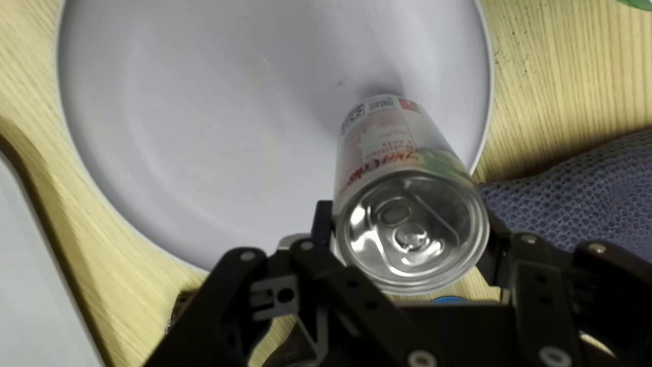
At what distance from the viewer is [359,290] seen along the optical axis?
89 mm

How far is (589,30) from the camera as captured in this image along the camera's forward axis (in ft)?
0.760

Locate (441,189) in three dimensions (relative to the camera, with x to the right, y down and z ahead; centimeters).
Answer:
(4.0, 0.4, 13.3)

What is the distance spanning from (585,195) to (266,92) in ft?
0.676

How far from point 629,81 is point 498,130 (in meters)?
0.088

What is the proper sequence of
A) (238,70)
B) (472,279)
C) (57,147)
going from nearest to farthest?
(238,70), (57,147), (472,279)

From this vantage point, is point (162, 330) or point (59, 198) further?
point (162, 330)

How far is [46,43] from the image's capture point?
8.81 inches

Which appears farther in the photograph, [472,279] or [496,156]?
[472,279]

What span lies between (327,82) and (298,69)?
0.020 m

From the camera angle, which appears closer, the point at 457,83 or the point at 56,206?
the point at 457,83

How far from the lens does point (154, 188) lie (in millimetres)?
262

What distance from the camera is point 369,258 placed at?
145 millimetres

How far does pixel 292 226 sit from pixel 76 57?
6.80 inches

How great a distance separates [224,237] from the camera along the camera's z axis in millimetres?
282

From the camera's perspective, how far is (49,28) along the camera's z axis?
0.722 ft

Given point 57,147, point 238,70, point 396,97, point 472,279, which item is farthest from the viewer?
point 472,279

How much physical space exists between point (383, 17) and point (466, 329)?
0.188 m

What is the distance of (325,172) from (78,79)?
0.533ft

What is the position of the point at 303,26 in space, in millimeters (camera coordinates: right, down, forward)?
(-15, -91, 222)

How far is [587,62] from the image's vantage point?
0.790ft

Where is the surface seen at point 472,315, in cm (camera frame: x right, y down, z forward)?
(3.5, 3.3, 9.0)

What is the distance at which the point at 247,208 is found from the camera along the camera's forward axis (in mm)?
274
